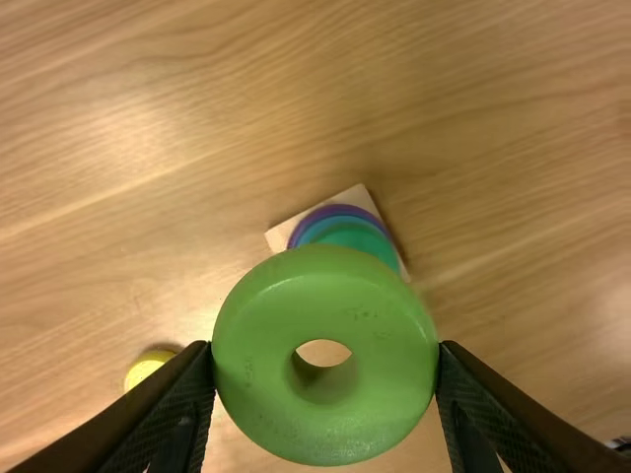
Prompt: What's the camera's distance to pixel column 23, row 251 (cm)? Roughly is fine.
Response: 30 cm, roughly.

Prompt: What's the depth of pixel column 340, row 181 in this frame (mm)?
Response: About 307 mm from the camera.

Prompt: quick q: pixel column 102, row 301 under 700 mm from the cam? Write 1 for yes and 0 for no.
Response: 1

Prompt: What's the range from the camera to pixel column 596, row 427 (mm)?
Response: Looks like 325 mm.

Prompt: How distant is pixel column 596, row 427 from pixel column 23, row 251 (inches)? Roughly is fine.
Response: The distance is about 20 in.

